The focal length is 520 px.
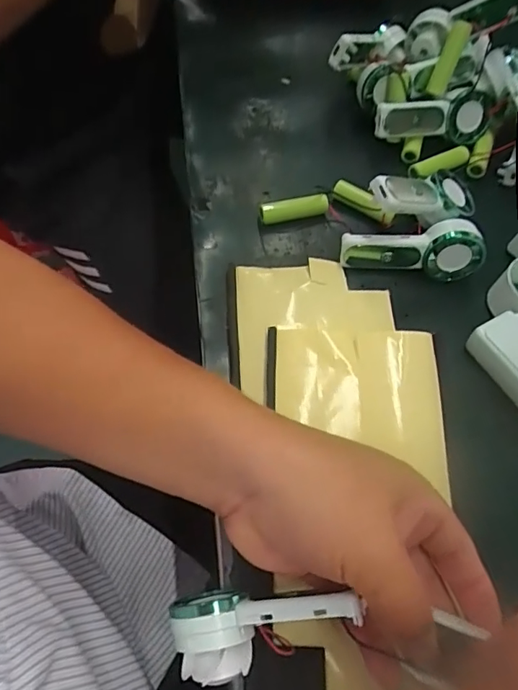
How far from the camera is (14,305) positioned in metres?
0.24

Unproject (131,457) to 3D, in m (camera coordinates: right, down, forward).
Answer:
(-0.057, 0.050, 0.232)

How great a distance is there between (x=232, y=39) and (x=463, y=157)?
0.23m

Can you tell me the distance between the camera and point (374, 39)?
0.43m

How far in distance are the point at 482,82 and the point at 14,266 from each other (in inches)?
14.68

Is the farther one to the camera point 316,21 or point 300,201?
point 316,21

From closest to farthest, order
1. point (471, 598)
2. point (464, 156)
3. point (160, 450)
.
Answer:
point (160, 450) → point (471, 598) → point (464, 156)

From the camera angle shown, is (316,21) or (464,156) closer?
(464,156)

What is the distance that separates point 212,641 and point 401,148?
1.229 feet

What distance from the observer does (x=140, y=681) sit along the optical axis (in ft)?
0.97

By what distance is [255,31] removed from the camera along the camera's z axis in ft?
1.53

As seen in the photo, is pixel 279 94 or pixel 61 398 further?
pixel 279 94

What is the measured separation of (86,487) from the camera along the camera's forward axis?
15.75 inches

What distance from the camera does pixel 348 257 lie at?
14.16 inches

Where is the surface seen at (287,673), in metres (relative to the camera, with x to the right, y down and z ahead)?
(0.015, 0.170, 0.268)

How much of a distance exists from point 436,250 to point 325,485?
20.6cm

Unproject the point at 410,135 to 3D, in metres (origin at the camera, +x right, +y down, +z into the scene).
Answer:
(0.120, -0.166, 0.410)

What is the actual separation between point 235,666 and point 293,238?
0.27m

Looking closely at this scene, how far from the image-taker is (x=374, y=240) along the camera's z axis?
0.35 m

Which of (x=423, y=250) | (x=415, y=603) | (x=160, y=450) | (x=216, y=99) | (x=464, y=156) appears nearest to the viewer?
(x=415, y=603)

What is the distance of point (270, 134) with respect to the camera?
0.42 metres

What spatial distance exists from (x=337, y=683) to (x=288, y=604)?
0.06 m

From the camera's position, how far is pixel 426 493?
0.767ft
